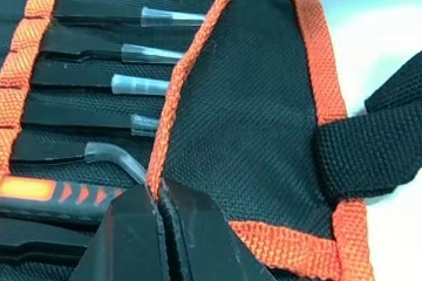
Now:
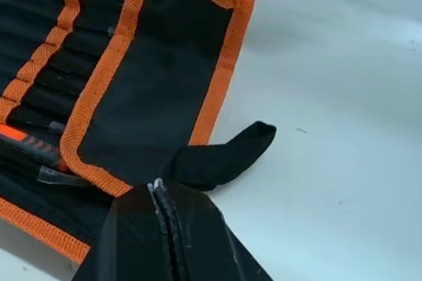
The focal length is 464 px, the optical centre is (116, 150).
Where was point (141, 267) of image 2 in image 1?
on the gripper
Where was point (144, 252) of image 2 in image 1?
on the gripper
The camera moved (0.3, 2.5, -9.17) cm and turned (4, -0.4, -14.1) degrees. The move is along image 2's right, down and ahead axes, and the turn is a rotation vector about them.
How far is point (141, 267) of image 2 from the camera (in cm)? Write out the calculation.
Same point in image 1: it moves with the camera, so can't triangulate
Estimated depth ≈ 6.7 cm
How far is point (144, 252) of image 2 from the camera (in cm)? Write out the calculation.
Same point in image 1: it moves with the camera, so can't triangulate
Estimated depth ≈ 6.9 cm
